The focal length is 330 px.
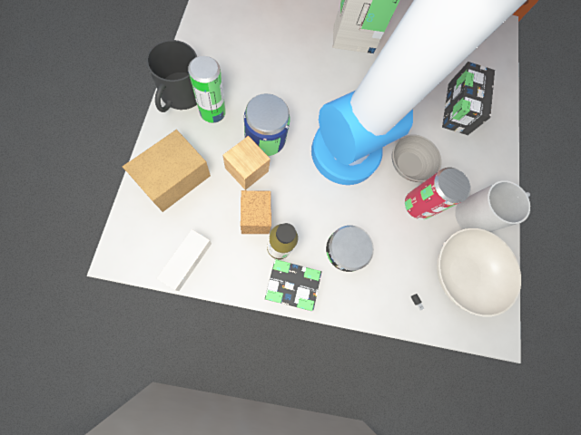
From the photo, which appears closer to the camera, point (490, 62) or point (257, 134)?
point (257, 134)

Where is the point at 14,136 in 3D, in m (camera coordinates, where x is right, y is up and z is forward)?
(-1.202, 0.354, 1.418)

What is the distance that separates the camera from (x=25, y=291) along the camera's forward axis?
1.264 meters

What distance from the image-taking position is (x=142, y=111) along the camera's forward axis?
4.983ft

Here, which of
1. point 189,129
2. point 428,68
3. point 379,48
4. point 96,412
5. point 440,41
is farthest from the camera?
point 96,412

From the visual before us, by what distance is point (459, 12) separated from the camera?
29.0 centimetres

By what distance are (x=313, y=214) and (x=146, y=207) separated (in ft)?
1.038

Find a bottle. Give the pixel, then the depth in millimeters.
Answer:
(281, 241), 493 millimeters

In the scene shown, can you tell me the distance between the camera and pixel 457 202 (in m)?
0.553

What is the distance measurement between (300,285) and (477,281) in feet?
1.167

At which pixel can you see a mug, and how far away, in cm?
(172, 67), 66.6 cm

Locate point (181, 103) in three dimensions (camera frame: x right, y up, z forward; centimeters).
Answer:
(-21.8, 22.7, 64.8)

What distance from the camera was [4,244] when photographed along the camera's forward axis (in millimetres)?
1300

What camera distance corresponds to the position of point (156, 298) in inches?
51.72

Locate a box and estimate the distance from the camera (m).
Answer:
(255, 212), 0.558 m

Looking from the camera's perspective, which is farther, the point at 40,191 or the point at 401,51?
the point at 40,191

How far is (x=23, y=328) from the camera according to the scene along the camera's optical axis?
4.036ft

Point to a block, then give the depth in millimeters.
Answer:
(184, 260), 555 millimeters

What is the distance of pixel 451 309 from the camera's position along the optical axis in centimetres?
62.5

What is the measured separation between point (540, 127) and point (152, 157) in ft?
6.711

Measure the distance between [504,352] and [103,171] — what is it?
5.042ft
